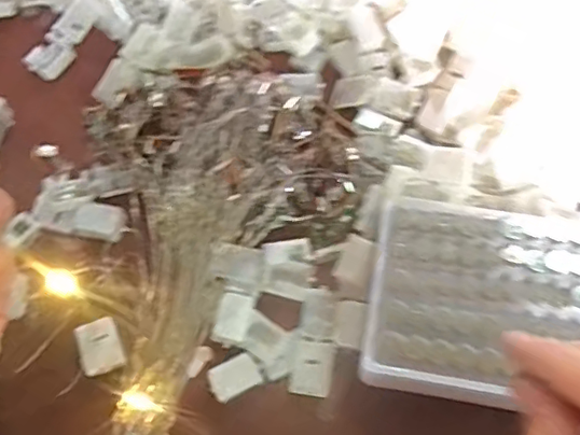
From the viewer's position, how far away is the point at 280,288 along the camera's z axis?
0.33m

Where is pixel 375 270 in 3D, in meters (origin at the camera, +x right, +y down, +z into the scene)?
(0.044, 0.027, 0.312)

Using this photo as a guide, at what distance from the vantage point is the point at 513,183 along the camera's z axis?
0.34 m

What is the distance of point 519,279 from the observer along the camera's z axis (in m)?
0.31

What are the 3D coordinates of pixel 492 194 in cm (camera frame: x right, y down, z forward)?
(11.4, -1.3, 34.4)

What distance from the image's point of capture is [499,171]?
34.5 centimetres

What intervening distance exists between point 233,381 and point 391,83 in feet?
0.65

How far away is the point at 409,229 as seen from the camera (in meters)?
0.32

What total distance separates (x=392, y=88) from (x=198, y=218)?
14.8cm

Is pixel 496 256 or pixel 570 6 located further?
pixel 570 6

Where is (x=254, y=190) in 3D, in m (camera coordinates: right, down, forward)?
(-0.018, -0.014, 0.316)

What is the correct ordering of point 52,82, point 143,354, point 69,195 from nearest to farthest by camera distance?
point 143,354 < point 69,195 < point 52,82

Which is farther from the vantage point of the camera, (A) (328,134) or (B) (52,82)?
(B) (52,82)

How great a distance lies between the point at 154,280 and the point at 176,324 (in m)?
0.03

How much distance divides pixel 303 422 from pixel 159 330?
8.9 cm

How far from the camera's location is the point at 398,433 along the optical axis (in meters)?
0.30

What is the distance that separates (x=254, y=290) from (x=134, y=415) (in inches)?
3.57

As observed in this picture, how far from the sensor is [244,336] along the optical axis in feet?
1.06

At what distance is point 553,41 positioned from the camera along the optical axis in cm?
36.9

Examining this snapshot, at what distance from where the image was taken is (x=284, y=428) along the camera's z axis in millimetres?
313

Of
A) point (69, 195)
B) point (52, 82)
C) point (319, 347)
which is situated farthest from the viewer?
point (52, 82)

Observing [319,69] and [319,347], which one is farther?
[319,69]

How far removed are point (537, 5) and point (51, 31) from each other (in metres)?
0.31
